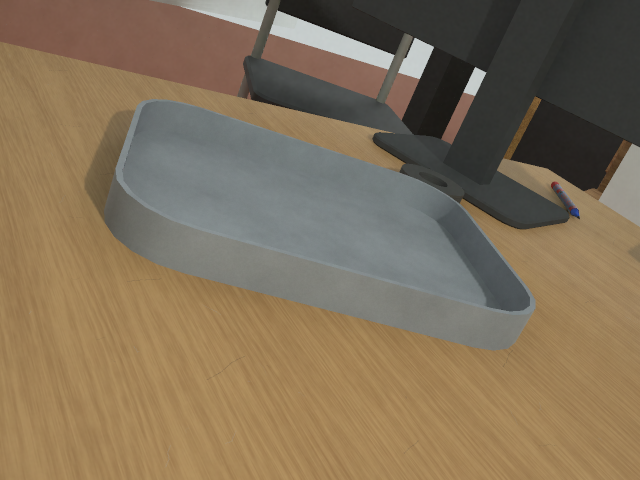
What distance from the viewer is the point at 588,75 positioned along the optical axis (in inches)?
28.58

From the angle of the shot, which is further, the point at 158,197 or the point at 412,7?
the point at 412,7

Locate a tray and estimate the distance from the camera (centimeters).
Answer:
[311, 221], 51.3 centimeters

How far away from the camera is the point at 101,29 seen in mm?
3438

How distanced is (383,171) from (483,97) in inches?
8.78

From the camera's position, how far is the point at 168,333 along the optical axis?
327 mm

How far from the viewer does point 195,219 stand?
0.441 m

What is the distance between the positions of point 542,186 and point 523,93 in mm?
250

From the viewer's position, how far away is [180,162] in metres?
0.519

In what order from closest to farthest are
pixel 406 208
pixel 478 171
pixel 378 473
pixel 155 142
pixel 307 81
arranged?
pixel 378 473 < pixel 155 142 < pixel 406 208 < pixel 478 171 < pixel 307 81

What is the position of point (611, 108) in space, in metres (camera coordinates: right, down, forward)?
(0.306, -0.138, 0.714)

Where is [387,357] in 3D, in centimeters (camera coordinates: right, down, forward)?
(3.8, 6.6, 38.4)

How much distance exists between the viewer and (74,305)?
31.9 cm

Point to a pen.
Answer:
(565, 199)

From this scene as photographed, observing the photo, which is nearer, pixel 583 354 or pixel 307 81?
pixel 583 354

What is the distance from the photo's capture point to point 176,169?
1.651 feet

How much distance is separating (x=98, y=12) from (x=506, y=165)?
3336mm

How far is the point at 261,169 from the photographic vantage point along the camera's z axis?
573 millimetres

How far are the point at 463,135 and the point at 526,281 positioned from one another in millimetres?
263
